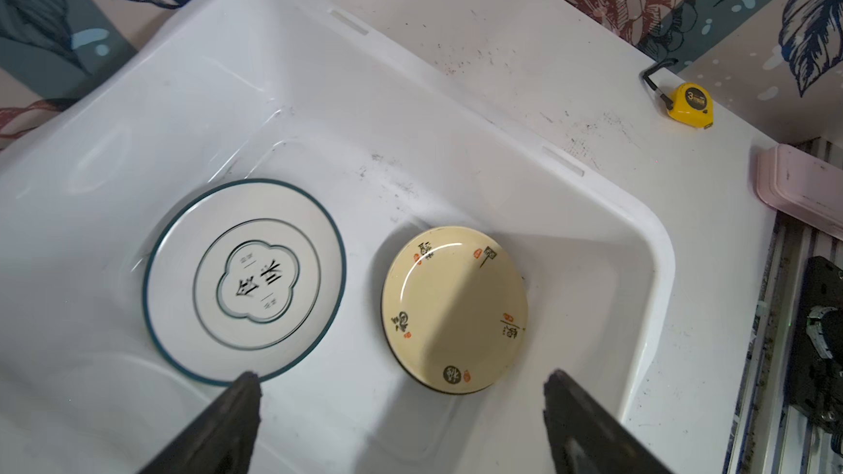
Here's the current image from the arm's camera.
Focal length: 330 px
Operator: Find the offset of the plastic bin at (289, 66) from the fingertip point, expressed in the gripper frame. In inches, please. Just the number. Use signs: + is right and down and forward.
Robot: -4.4, -2.0, +12.0
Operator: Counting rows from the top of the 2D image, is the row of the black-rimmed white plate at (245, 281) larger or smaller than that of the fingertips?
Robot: smaller
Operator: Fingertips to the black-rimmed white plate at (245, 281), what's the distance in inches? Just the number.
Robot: 10.7
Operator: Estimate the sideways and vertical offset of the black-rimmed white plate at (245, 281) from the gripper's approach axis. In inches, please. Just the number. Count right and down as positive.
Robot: -5.9, +4.8
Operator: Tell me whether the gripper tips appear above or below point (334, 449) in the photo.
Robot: above
